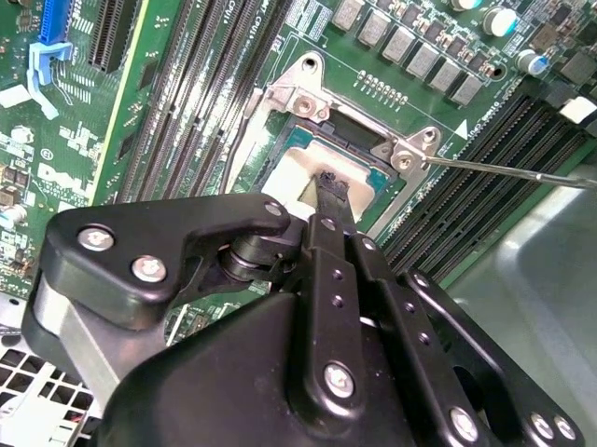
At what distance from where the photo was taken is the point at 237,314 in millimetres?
75

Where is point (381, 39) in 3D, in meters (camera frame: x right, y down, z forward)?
(0.029, -0.064, 0.128)

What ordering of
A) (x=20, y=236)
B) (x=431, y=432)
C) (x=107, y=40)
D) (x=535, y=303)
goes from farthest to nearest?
(x=20, y=236), (x=535, y=303), (x=107, y=40), (x=431, y=432)

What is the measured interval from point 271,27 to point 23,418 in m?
0.262

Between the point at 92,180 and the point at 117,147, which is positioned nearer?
the point at 117,147

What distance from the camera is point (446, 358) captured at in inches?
3.23

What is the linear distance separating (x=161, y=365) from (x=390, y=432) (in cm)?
4.2

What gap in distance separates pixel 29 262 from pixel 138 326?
0.556ft

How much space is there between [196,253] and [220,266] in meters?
0.020

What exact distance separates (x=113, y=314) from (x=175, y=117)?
0.324 feet

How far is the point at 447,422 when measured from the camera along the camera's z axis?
0.064 m

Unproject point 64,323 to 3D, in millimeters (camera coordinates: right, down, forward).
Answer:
(-45, 20, 70)

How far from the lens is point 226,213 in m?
0.100

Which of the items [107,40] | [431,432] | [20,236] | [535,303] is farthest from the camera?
[20,236]

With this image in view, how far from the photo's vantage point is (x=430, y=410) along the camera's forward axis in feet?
0.219

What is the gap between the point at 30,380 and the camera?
237mm

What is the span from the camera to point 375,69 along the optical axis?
0.448ft

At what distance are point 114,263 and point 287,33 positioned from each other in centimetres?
10.2

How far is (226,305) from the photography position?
0.209m

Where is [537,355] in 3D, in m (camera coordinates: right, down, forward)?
(0.092, 0.051, 0.140)

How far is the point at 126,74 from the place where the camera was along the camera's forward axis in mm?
109

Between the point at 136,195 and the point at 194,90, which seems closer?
the point at 194,90

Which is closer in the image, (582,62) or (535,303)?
(582,62)
